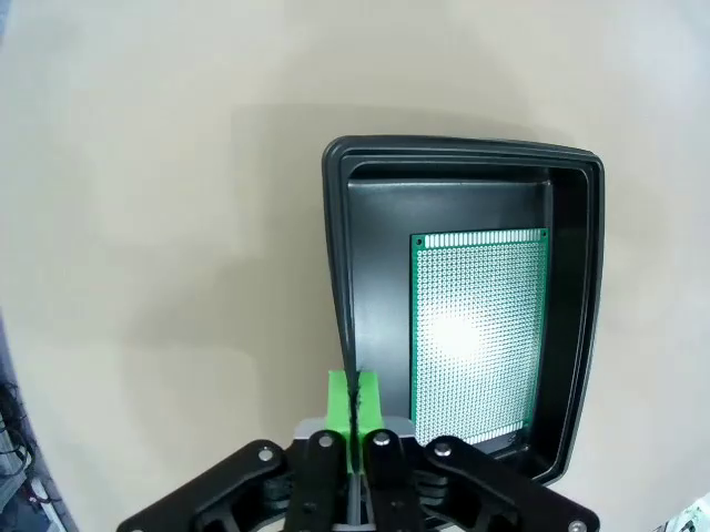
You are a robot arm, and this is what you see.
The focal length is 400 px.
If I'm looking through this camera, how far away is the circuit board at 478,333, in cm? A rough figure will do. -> That's 18 centimetres.
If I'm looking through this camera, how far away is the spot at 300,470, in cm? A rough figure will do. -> That's 9 centimetres.
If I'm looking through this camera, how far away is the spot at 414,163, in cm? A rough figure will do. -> That's 14 centimetres.
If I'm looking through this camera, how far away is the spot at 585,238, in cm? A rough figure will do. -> That's 16 centimetres.
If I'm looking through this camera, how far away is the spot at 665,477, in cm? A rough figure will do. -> That's 27 centimetres.
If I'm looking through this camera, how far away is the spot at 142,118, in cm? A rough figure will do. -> That's 16 centimetres.
